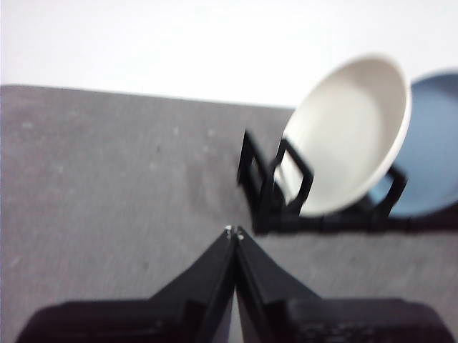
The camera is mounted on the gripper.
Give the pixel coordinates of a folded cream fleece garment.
Folded cream fleece garment not visible.
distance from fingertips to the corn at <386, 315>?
No corn in view.
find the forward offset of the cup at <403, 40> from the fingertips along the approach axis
Not in the image.
